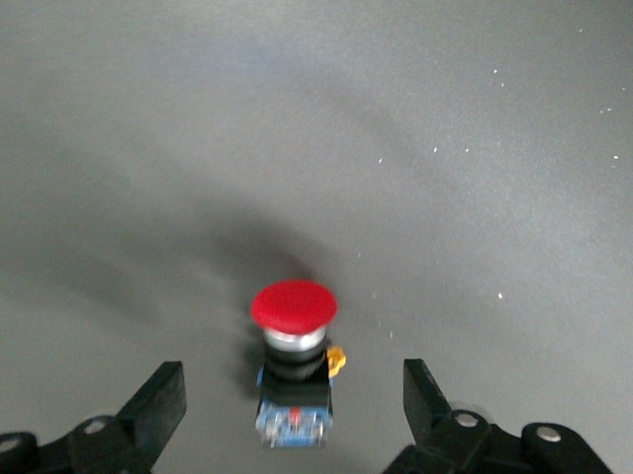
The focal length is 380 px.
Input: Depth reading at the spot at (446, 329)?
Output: 205 mm.
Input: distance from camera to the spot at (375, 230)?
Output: 185 mm.
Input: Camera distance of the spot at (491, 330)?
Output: 206 mm.
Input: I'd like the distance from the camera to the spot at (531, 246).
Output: 190 mm.
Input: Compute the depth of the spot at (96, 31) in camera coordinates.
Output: 155 mm.
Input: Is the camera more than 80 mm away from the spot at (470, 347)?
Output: Yes.
